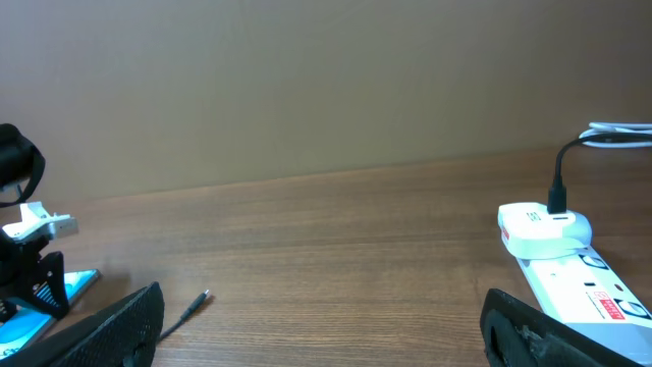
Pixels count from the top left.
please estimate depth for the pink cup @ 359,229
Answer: Pink cup not visible
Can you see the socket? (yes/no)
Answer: Yes
